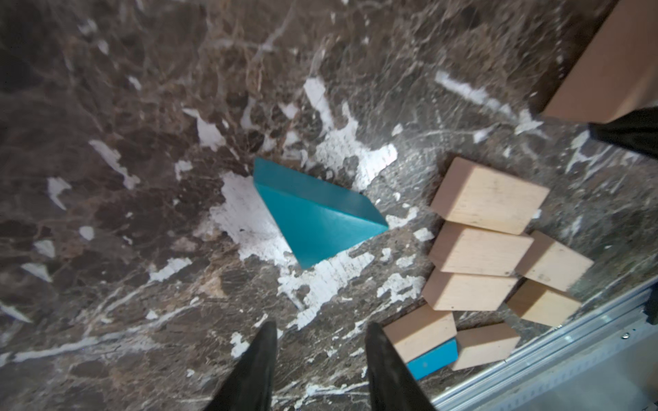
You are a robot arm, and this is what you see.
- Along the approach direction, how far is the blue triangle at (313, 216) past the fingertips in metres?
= 0.012
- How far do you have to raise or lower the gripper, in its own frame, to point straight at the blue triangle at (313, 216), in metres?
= up by 0.046
